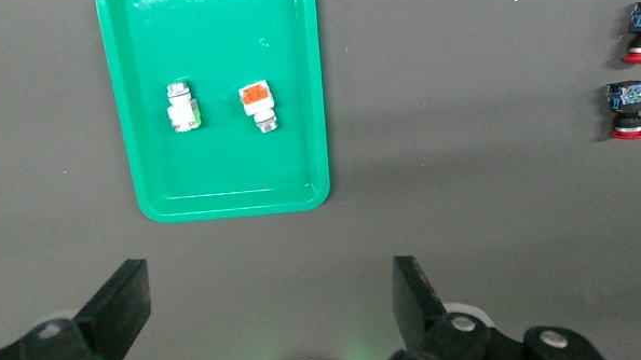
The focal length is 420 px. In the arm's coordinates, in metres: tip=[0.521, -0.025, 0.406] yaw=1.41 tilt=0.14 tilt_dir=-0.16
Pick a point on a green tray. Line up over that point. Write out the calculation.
Green tray: pixel (220, 26)
Spot straight below the gripper: (290, 104)
Gap right in the picture ≈ -0.087 m
Gap up in the picture ≈ 0.104 m
Picture right, in the arm's axes = (cos(yaw), sin(yaw)) = (cos(1.41), sin(1.41)) = (0.160, 0.987)
Picture up, in the arm's axes = (-sin(yaw), cos(yaw)) = (-0.987, 0.160)
Move = gap right * picture right + gap up * picture up = -0.087 * (0.160, 0.987) + 0.104 * (-0.987, 0.160) = (-0.117, -0.069) m
Goal = tip + move = (0.521, -0.025) + (-0.117, -0.069) = (0.404, -0.094) m
Length of the move = sqrt((-0.117)^2 + (-0.069)^2) = 0.136 m
Already lined up (within 0.02 m)? 0.136 >= 0.02, so no
